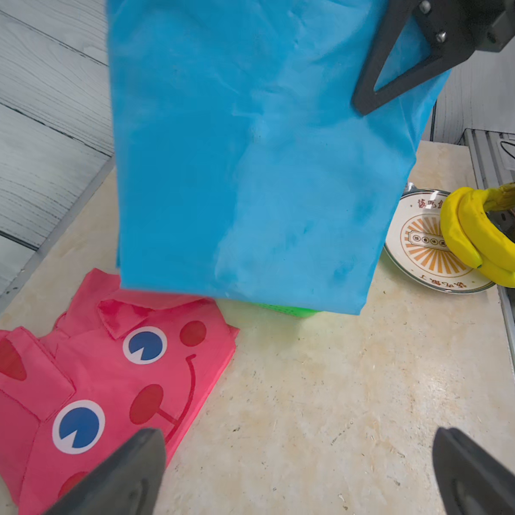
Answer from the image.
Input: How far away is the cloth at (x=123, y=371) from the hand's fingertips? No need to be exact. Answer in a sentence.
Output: The gap between the jaw tips and the cloth at (x=123, y=371) is about 32 cm.
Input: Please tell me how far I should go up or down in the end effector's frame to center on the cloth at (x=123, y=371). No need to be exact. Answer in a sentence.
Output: The TCP, moving up or down in the gripper's own frame to center on the cloth at (x=123, y=371), needs to go 17 cm down.
